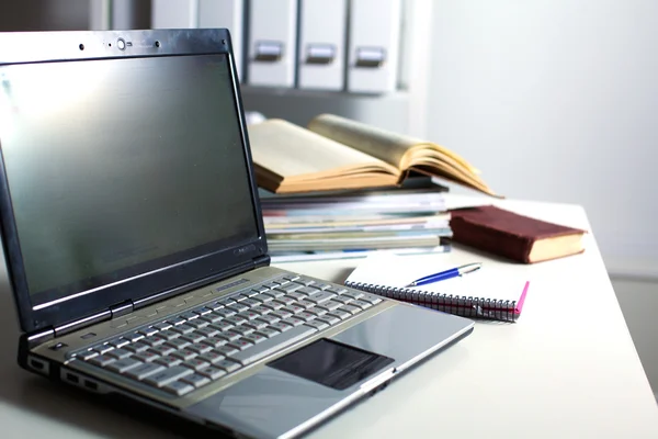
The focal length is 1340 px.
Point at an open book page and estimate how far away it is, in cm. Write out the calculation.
Position in the image: (400, 149)
Opposite edges: (310, 121), (492, 191)
Span in the image = √((492 - 310)² + (191 - 121)²) = 195 px
Physical span ≈ 22.2 cm
Distance = focal length · physical span / span in the image = 1340 · 22.2 / 195 = 152.6 cm
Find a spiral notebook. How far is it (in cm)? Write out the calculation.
Position in the image: (449, 292)
Opposite edges: (352, 272), (523, 301)
Span in the image = √((523 - 352)² + (301 - 272)²) = 173 px
Physical span ≈ 16.9 cm
Distance = focal length · physical span / span in the image = 1340 · 16.9 / 173 = 130.9 cm
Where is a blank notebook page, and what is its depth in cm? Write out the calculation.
Position in the image: (453, 285)
Opposite edges: (356, 268), (523, 288)
Span in the image = √((523 - 356)² + (288 - 268)²) = 168 px
Physical span ≈ 16.8 cm
Distance = focal length · physical span / span in the image = 1340 · 16.8 / 168 = 134.0 cm
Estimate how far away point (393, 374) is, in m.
1.093
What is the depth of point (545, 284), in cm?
140.4
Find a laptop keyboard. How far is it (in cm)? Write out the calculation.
Position in the image: (227, 334)
Opposite edges: (78, 358), (381, 299)
Span in the image = √((381 - 78)² + (358 - 299)²) = 309 px
Physical span ≈ 25.6 cm
Distance = focal length · physical span / span in the image = 1340 · 25.6 / 309 = 111.0 cm
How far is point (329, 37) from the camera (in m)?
1.961
